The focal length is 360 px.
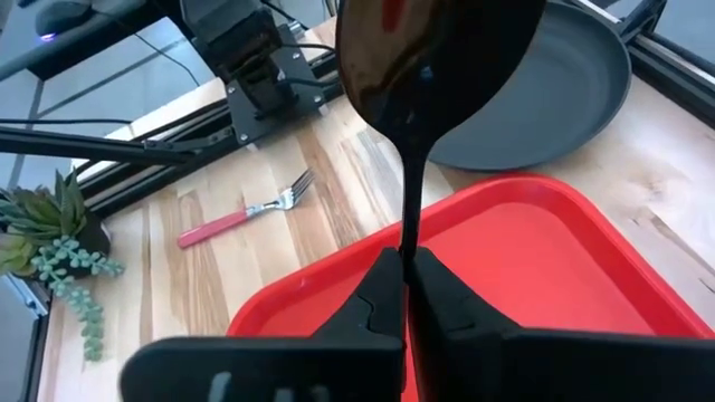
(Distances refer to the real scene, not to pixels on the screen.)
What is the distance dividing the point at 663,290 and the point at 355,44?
11.54 inches

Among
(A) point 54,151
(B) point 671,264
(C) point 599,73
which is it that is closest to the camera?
(B) point 671,264

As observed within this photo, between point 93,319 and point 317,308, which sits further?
point 93,319

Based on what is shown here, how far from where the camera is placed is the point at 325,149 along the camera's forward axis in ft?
1.47

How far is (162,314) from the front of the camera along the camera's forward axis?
0.39m

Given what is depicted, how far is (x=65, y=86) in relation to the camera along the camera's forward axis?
2.30 meters

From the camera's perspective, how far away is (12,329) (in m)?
0.44

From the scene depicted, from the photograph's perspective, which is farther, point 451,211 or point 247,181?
point 247,181

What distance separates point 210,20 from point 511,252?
362 mm

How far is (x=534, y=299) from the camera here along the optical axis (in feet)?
0.97

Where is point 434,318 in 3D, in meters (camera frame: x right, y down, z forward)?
(0.013, 0.021, 0.067)

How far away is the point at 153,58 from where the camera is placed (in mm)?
2157

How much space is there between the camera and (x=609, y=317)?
0.28 metres

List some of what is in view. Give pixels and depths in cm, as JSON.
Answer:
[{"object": "dark spoon", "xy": [422, 67], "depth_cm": 8.0}]

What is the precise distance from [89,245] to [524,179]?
1.567 ft

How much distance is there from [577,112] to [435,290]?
367mm

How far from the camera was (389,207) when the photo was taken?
15.02 inches

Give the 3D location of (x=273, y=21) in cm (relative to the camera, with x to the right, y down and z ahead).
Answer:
(-9.6, -19.4, 38.3)
